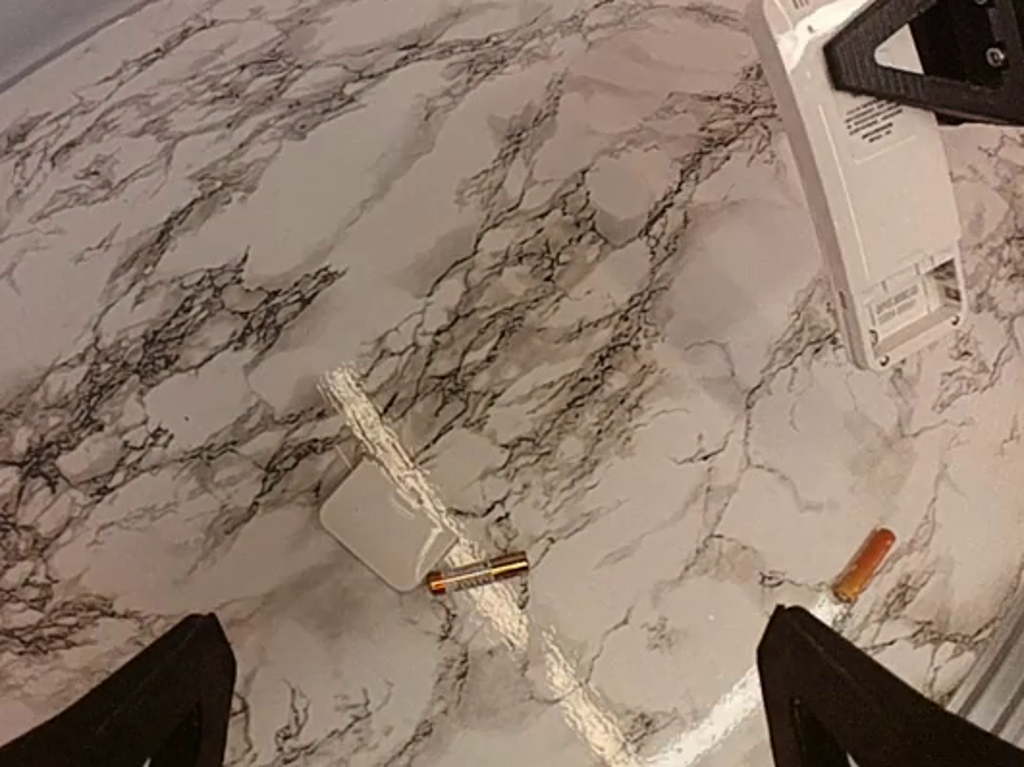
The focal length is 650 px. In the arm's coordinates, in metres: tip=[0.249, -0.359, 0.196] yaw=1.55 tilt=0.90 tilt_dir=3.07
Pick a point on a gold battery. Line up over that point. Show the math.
Gold battery: at (477, 573)
Spot straight below the gripper: (475, 642)
Offset right in the image ≈ 0.001 m
Offset up in the image ≈ 0.031 m
Image right, in the arm's axes = (cos(yaw), sin(yaw)) = (cos(1.55), sin(1.55)) = (0.021, 1.000)
Image up, in the arm's axes = (-sin(yaw), cos(yaw)) = (-1.000, 0.021)
Move = offset right * image right + offset up * image up = 0.001 * (0.021, 1.000) + 0.031 * (-1.000, 0.021) = (-0.031, 0.002) m
New position = tip + move = (0.249, -0.359) + (-0.031, 0.002) = (0.218, -0.357) m
Distance to move = sqrt((-0.031)^2 + 0.002^2) = 0.031 m
Lined up already (within 0.02 m)? 0.031 >= 0.02, so no
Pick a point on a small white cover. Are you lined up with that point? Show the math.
Small white cover: at (384, 523)
Spot straight below the gripper: (475, 642)
Offset right in the image ≈ -0.038 m
Offset up in the image ≈ 0.051 m
Image right, in the arm's axes = (cos(yaw), sin(yaw)) = (cos(1.55), sin(1.55)) = (0.021, 1.000)
Image up, in the arm's axes = (-sin(yaw), cos(yaw)) = (-1.000, 0.021)
Move = offset right * image right + offset up * image up = -0.038 * (0.021, 1.000) + 0.051 * (-1.000, 0.021) = (-0.052, -0.037) m
New position = tip + move = (0.249, -0.359) + (-0.052, -0.037) = (0.197, -0.396) m
Distance to move = sqrt((-0.052)^2 + (-0.037)^2) = 0.064 m
Lined up (within 0.02 m)? 0.064 >= 0.02, so no
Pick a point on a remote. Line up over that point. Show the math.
Remote: at (862, 162)
Spot straight below the gripper: (475, 642)
Offset right in the image ≈ 0.120 m
Offset up in the image ≈ 0.129 m
Image right, in the arm's axes = (cos(yaw), sin(yaw)) = (cos(1.55), sin(1.55)) = (0.021, 1.000)
Image up, in the arm's axes = (-sin(yaw), cos(yaw)) = (-1.000, 0.021)
Move = offset right * image right + offset up * image up = 0.120 * (0.021, 1.000) + 0.129 * (-1.000, 0.021) = (-0.126, 0.123) m
New position = tip + move = (0.249, -0.359) + (-0.126, 0.123) = (0.123, -0.236) m
Distance to move = sqrt((-0.126)^2 + 0.123^2) = 0.176 m
Lined up already (within 0.02 m)? 0.176 >= 0.02, so no
